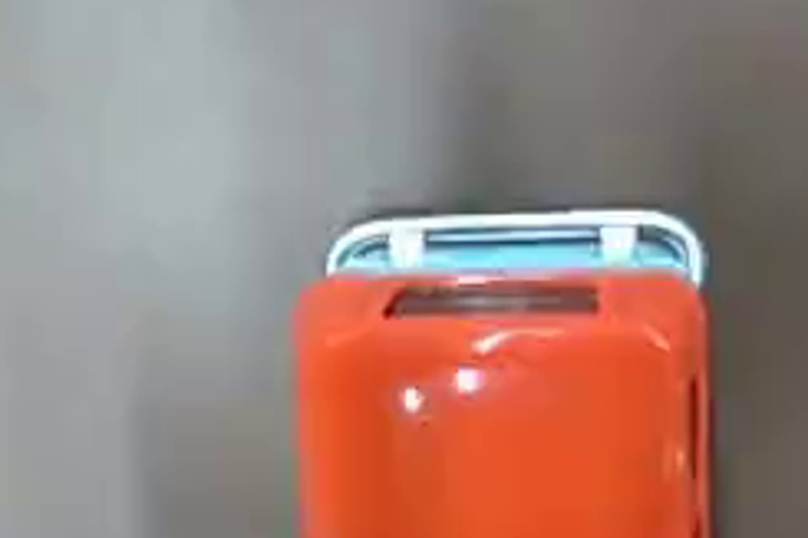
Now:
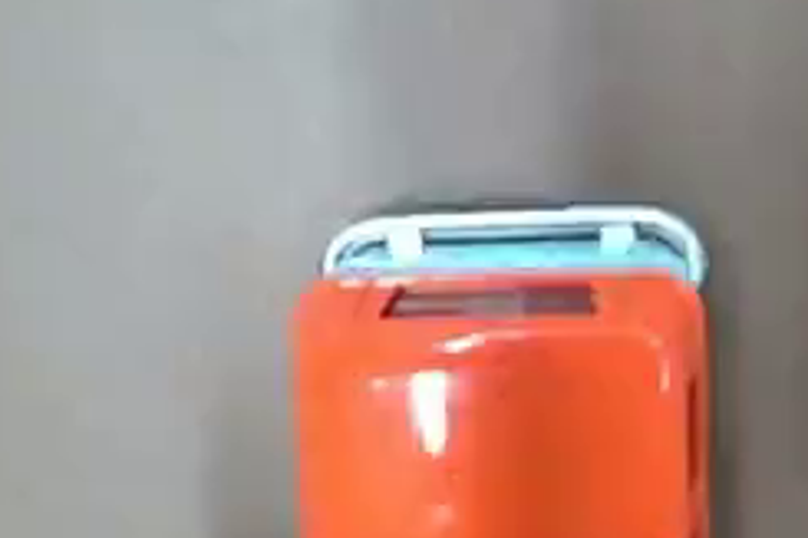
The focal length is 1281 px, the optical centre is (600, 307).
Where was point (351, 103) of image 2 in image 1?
out of view
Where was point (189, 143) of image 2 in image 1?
out of view
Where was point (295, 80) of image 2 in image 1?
out of view
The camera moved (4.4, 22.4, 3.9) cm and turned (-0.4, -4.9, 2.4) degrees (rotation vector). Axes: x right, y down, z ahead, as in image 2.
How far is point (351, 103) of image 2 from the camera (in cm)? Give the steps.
Match in image 1: out of view, so can't triangulate
Depth by eye ≈ 17.4 cm
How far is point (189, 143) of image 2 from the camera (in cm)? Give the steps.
Match in image 1: out of view, so can't triangulate
Depth by eye ≈ 17.5 cm
